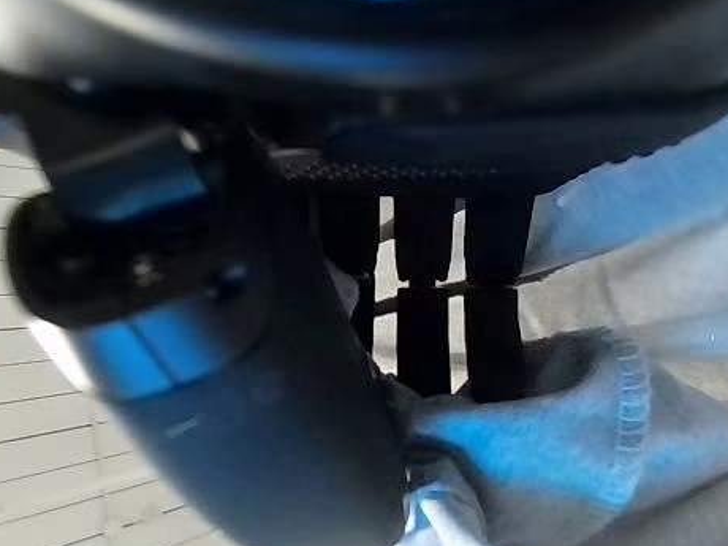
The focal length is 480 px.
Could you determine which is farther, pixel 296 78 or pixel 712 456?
pixel 712 456

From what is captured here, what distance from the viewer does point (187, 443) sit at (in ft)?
0.209

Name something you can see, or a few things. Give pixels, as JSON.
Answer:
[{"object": "garment", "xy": [591, 500]}]

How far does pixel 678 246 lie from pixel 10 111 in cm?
17.0

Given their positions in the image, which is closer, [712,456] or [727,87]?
[727,87]

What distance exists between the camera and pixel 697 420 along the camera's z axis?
93mm

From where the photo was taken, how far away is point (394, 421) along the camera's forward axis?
88 millimetres

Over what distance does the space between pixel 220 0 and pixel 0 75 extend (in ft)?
0.089

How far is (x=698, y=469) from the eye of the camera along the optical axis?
0.092 meters

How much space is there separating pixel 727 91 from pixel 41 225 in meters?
0.084

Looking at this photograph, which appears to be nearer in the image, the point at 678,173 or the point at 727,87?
the point at 727,87

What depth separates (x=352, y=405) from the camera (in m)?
0.070

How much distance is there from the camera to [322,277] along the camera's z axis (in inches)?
2.68

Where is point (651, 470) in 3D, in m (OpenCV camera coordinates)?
(0.057, 0.039, 0.088)

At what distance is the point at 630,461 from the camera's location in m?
0.083

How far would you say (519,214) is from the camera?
4.30 inches

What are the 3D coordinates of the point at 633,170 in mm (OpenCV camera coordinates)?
(81, -31, 145)

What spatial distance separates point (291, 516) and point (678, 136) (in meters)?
0.077
